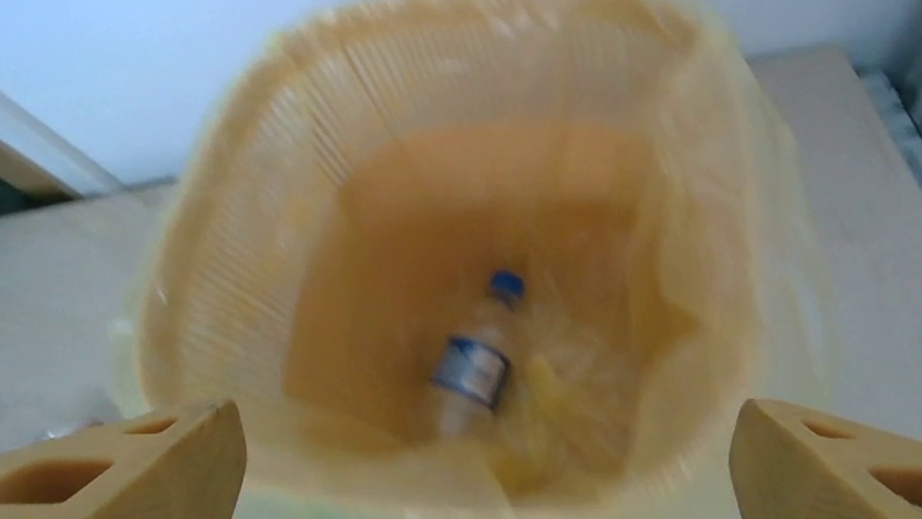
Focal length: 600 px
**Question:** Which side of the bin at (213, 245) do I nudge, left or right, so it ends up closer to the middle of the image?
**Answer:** left

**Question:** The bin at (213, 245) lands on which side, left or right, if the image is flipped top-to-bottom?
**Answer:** left

